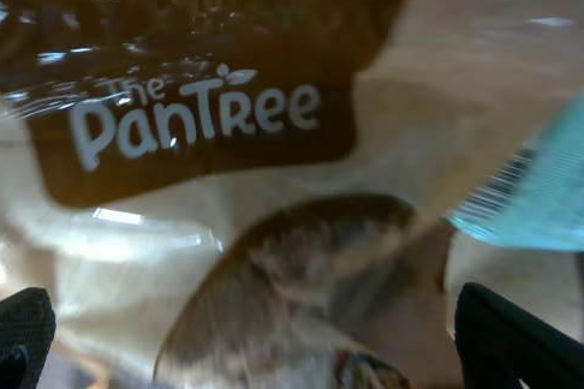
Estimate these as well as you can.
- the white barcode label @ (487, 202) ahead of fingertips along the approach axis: 2.8cm.
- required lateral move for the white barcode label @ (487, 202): Right.
